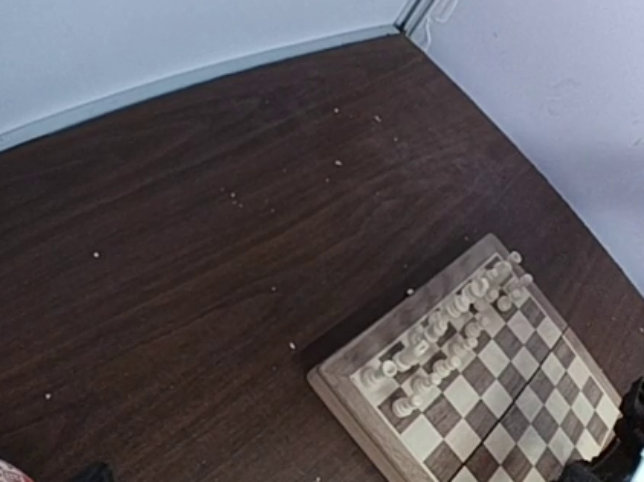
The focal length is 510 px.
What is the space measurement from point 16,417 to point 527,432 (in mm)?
433

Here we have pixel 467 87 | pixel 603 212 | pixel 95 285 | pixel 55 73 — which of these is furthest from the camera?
pixel 467 87

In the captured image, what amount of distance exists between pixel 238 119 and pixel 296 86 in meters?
0.107

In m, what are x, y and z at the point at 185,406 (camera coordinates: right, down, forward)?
(-0.102, 0.123, 0.360)

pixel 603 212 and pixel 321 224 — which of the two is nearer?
pixel 321 224

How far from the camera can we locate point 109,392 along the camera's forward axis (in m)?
0.341

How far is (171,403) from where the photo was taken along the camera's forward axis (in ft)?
1.171

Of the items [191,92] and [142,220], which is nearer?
[142,220]

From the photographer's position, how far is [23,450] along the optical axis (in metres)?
0.293

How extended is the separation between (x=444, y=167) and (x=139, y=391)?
45.8 cm

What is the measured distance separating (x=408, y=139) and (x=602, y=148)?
32.6cm

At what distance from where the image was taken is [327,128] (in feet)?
1.918

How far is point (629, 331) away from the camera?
63.1 cm

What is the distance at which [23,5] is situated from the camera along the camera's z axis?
1.087ft

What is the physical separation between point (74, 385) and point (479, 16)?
0.771 meters

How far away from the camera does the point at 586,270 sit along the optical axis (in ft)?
2.154

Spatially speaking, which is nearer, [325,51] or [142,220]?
[142,220]

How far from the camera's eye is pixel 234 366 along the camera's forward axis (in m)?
0.393

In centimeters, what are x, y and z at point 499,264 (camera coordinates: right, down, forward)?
(19.1, 2.6, 53.1)

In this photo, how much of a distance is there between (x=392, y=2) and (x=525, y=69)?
0.238m

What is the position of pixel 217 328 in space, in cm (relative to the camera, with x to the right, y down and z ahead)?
(-8.4, 7.0, 40.4)

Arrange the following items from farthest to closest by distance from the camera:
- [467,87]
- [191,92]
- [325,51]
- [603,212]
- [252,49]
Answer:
[467,87] → [603,212] → [325,51] → [252,49] → [191,92]

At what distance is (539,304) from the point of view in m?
0.539
